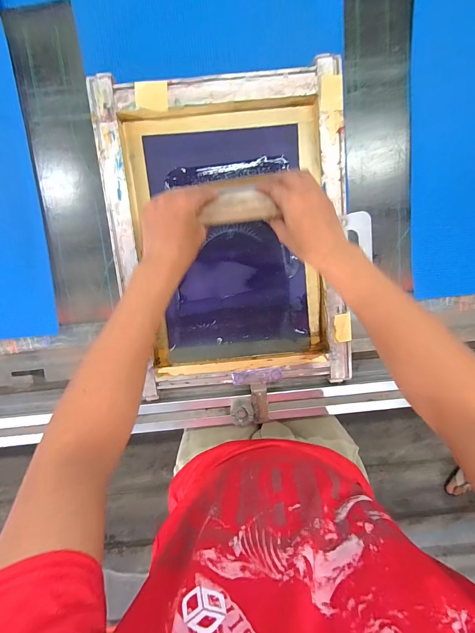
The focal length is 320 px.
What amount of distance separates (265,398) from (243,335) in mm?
114

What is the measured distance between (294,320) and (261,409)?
0.530ft

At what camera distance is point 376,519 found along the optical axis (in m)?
0.291

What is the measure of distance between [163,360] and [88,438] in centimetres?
26.4

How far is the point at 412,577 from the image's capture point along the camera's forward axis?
222 millimetres

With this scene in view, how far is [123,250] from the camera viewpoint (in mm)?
502

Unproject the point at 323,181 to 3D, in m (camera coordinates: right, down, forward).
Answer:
(0.133, -0.210, 0.491)

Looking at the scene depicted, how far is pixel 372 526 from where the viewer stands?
28.1 centimetres

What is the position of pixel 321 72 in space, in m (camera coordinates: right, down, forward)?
(0.122, -0.355, 0.462)

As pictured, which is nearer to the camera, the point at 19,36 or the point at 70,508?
the point at 70,508

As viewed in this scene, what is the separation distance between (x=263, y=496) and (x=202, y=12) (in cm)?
70.8

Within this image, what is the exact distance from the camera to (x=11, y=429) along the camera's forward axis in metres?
0.601

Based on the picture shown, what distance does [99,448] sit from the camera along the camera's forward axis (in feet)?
0.983

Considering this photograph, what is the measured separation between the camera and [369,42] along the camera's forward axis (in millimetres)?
477

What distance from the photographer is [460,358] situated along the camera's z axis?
30.5 cm

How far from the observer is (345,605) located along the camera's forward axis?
0.218 m

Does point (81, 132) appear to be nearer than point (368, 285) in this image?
No

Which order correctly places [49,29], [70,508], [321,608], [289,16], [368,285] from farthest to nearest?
[289,16] → [49,29] → [368,285] → [70,508] → [321,608]

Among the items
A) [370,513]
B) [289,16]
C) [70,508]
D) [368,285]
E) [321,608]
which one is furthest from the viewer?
[289,16]

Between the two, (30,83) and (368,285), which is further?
(30,83)

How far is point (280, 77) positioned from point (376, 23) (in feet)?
0.552

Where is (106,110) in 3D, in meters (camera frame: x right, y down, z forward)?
(-0.191, -0.301, 0.463)

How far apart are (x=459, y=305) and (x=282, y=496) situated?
44.8cm
